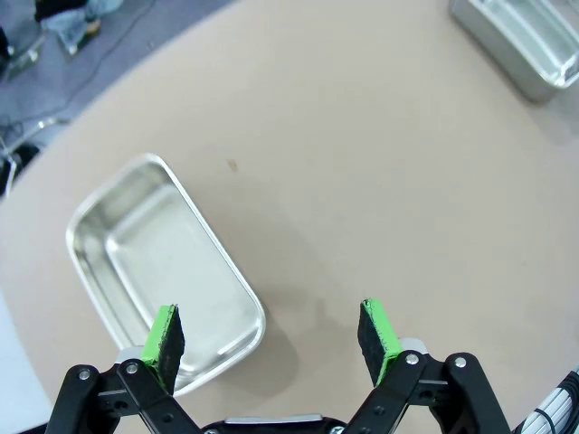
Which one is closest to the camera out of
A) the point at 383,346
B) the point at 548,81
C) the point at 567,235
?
the point at 383,346

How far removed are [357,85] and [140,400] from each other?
0.322 meters

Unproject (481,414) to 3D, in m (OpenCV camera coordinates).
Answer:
(0.057, 0.054, 0.070)

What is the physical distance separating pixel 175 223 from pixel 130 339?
0.413 ft

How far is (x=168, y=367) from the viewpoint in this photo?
0.113 m

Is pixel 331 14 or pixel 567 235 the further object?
pixel 331 14

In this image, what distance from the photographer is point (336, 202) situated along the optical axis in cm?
29.6

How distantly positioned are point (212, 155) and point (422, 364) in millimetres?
275

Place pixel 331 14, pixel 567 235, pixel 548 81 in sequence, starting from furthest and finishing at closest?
pixel 331 14, pixel 567 235, pixel 548 81

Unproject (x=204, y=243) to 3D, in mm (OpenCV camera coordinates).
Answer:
(-73, 19, 305)

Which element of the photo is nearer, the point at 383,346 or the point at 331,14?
the point at 383,346

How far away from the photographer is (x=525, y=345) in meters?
0.254

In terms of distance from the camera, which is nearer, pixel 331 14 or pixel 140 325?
pixel 140 325

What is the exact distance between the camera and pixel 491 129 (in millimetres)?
287

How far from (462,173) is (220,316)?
27.0 centimetres

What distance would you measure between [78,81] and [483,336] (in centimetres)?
201.7

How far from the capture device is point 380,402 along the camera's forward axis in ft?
0.263

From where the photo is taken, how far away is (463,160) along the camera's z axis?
28.7 centimetres

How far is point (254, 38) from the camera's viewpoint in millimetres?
332

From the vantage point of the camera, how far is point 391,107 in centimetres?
30.2

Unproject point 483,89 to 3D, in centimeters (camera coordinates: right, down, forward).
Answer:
(22.1, -14.8, 29.4)

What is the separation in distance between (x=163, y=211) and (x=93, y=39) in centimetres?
190.1

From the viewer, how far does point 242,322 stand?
29.1 centimetres
